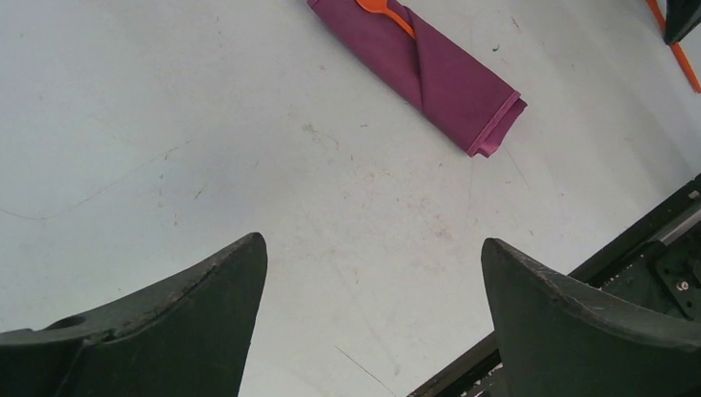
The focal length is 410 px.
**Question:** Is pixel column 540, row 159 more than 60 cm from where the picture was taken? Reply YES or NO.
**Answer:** NO

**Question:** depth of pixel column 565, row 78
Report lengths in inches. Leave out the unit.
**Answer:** 18.6

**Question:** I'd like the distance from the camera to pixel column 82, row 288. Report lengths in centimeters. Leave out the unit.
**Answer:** 36.6

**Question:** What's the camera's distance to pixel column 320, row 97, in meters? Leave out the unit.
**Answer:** 0.432

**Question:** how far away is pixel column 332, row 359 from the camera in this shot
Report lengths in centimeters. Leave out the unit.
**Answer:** 37.4

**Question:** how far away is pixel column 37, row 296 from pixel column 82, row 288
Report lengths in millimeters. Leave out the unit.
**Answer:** 34

